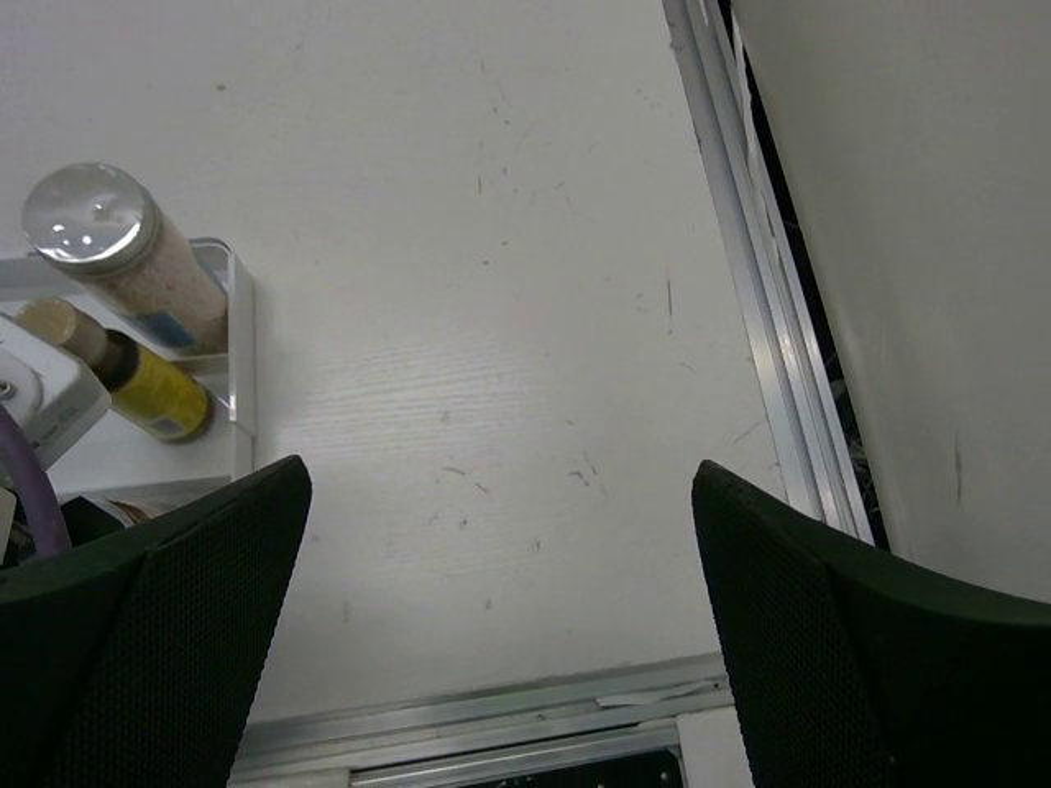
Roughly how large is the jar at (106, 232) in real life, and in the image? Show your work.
Actual size ~ 12.5 cm
Edges: (40, 183), (225, 321)
Size in pixels = sqrt((225 - 40)**2 + (321 - 183)**2) = 231 px
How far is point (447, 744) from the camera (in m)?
0.395
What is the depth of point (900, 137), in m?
0.433
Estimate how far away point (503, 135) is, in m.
0.522
